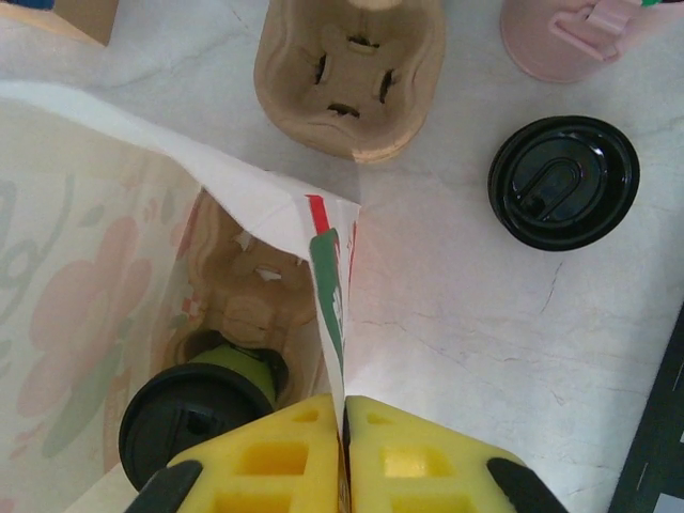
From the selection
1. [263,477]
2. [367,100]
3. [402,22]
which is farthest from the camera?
[367,100]

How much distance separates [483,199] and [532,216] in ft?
0.133

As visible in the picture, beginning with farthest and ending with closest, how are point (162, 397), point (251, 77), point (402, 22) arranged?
point (251, 77)
point (402, 22)
point (162, 397)

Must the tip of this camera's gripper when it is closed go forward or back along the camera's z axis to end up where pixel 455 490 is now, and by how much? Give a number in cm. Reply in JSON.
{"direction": "back", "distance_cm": 3.5}

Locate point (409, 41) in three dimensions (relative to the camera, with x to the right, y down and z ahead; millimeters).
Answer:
(45, -133, 256)

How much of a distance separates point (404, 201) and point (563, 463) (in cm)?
24.8

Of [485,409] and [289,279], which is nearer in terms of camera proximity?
[289,279]

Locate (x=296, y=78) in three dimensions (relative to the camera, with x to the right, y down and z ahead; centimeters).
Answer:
(-2.6, -11.5, 26.9)

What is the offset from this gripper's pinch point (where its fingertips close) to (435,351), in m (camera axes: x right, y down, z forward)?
(0.078, 0.040, 0.246)

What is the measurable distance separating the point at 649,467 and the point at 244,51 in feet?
1.442

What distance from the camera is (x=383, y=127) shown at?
259 millimetres

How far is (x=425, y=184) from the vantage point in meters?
0.328

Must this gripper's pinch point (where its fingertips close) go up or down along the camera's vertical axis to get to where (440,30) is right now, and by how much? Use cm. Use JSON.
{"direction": "up", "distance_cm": 16.3}

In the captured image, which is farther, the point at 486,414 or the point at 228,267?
the point at 486,414

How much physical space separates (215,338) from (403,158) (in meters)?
0.196

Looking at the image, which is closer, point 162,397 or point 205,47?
point 162,397

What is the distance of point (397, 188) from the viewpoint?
0.330 meters

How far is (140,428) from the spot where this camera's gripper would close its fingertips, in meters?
0.164

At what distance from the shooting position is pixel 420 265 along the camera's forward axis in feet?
1.095

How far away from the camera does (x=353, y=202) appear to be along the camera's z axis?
1.079 feet

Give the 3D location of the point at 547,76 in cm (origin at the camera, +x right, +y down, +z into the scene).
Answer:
(15.3, -13.2, 30.3)

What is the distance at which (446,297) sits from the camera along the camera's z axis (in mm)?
334

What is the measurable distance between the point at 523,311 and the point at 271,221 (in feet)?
0.996

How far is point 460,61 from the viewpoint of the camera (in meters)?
0.317

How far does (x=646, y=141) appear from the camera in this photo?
31.1 centimetres

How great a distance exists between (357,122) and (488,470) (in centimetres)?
24.6

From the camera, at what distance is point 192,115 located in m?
0.338
